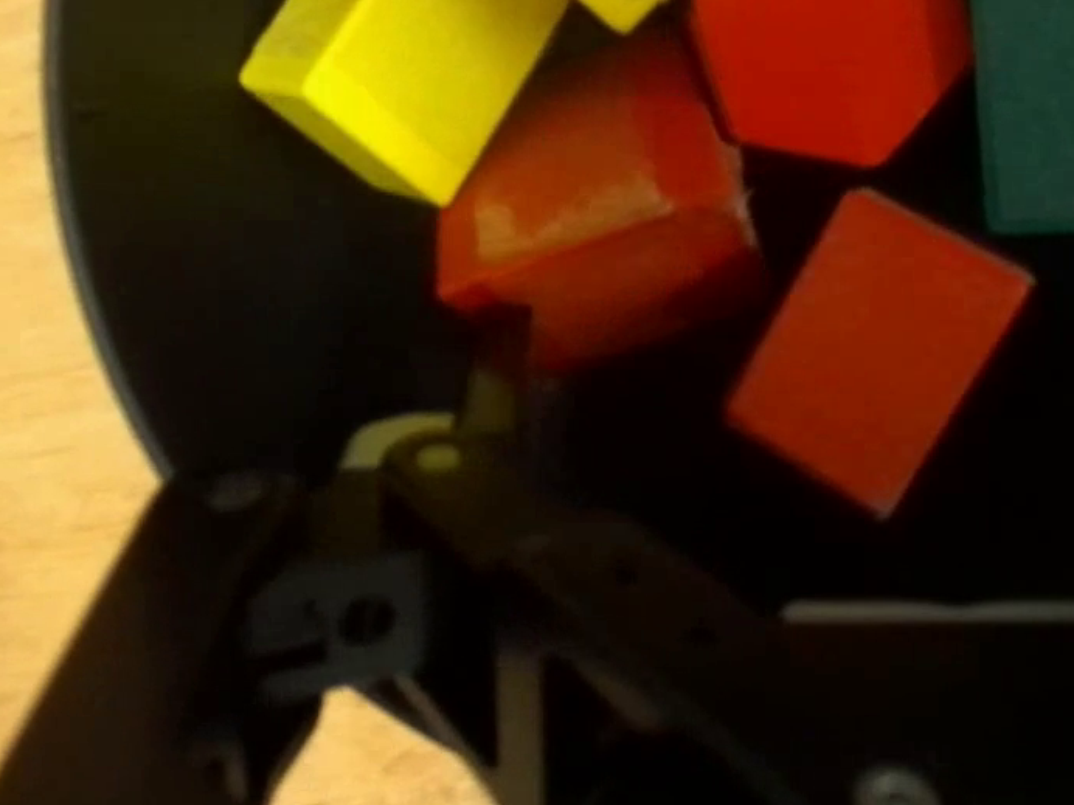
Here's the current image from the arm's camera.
1. Whats the length of the red block at <880, 351>
Answer in a sentence.
Lengthwise, the red block at <880, 351> comes in at around 0.036 meters.
2. How far from the camera would you say the bowl at <152, 213> is? Answer in a sentence.
The camera depth at the bowl at <152, 213> is 0.129 meters.
3. Please tell me the depth of the red block at <880, 351> as seen from the camera. Answer in a sentence.
The z-distance from the camera to the red block at <880, 351> is 0.144 meters.
4. Across, is the red block at <880, 351> bigger than 0.05 meters? Reply YES or NO.
NO
5. Report the point-to-point distance between the bowl at <152, 213> and the red block at <880, 351>. Answer in a sentence.
A straight line from the bowl at <152, 213> to the red block at <880, 351> would be 0.089 meters long.
